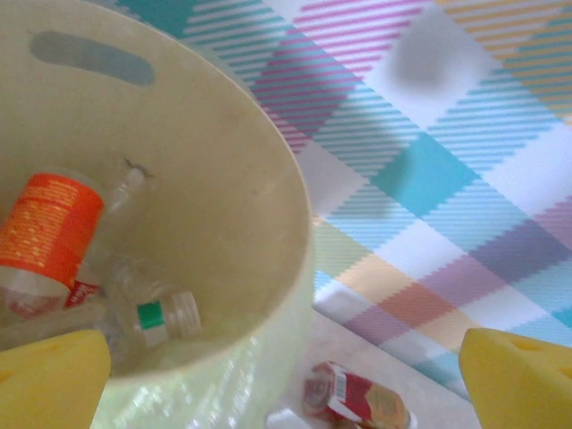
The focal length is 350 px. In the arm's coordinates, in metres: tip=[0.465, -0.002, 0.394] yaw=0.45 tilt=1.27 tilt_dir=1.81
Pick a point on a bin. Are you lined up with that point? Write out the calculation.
Bin: pixel (223, 179)
Where the gripper would land if lowered straight down: (162, 422)
Gap right in the image: about 0.024 m
Gap up in the image: about 0.210 m
Image right, in the arm's axes = (cos(yaw), sin(yaw)) = (cos(0.45), sin(0.45)) = (0.900, 0.435)
Image up, in the arm's axes = (-sin(yaw), cos(yaw)) = (-0.435, 0.900)
Move = gap right * image right + gap up * image up = 0.024 * (0.900, 0.435) + 0.210 * (-0.435, 0.900) = (-0.070, 0.199) m
Goal = tip + move = (0.465, -0.002) + (-0.070, 0.199) = (0.395, 0.197) m
Distance to move = sqrt((-0.070)^2 + 0.199^2) = 0.211 m
Lined up (within 0.02 m)? 0.211 >= 0.02, so no
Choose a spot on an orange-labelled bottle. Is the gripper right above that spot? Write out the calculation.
Orange-labelled bottle: pixel (49, 228)
Where the gripper would land if lowered straight down: (162, 422)
Gap right in the image: about -0.085 m
Gap up in the image: about 0.125 m
Image right, in the arm's axes = (cos(yaw), sin(yaw)) = (cos(0.45), sin(0.45)) = (0.900, 0.435)
Image up, in the arm's axes = (-sin(yaw), cos(yaw)) = (-0.435, 0.900)
Move = gap right * image right + gap up * image up = -0.085 * (0.900, 0.435) + 0.125 * (-0.435, 0.900) = (-0.131, 0.076) m
Goal = tip + move = (0.465, -0.002) + (-0.131, 0.076) = (0.334, 0.074) m
Distance to move = sqrt((-0.131)^2 + 0.076^2) = 0.151 m
Lined up (within 0.02 m)? 0.151 >= 0.02, so no
